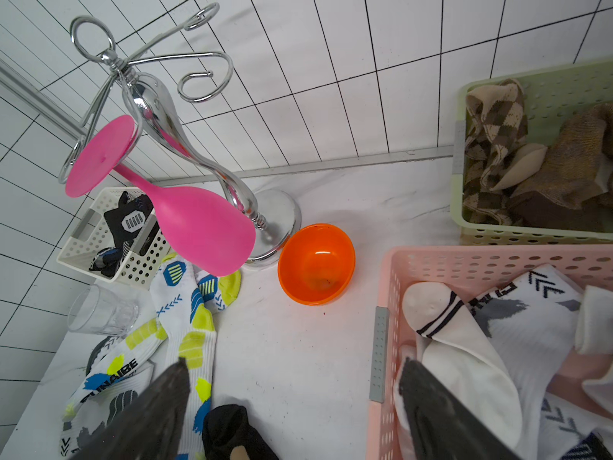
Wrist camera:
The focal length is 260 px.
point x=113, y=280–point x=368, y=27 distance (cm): 57.2
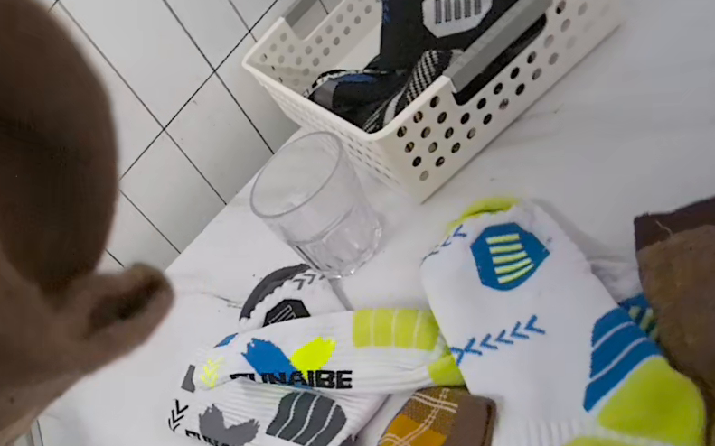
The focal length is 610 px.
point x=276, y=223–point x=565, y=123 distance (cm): 22.2
